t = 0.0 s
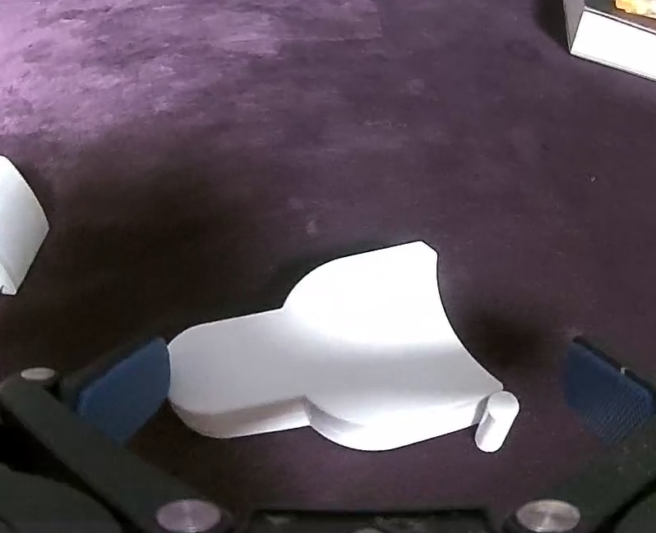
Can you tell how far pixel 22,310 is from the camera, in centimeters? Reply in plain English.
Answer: Roughly 17.7 cm.
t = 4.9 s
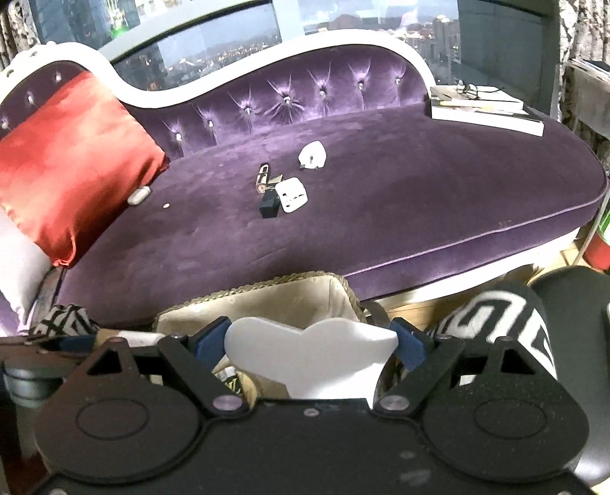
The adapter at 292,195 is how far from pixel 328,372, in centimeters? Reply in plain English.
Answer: About 28.1 cm apart.
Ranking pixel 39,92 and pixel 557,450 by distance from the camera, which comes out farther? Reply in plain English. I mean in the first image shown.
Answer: Pixel 39,92 is deeper.
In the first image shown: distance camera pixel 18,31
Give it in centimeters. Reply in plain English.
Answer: The camera is 28.2 cm from pixel 18,31.
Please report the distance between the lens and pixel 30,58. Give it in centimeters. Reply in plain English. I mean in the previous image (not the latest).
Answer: I'd say 26.6 cm.
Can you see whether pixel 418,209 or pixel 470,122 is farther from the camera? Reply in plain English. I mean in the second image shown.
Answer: That's pixel 470,122.
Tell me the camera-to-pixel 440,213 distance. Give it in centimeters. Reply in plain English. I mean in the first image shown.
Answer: Somewhere near 21.9 cm.
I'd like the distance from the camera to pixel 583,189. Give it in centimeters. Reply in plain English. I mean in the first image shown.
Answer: Approximately 23.4 cm.
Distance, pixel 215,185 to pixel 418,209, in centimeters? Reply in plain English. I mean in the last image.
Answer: It's about 34.3 cm.
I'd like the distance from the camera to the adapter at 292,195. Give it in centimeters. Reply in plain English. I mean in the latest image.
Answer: It's about 36.2 cm away.
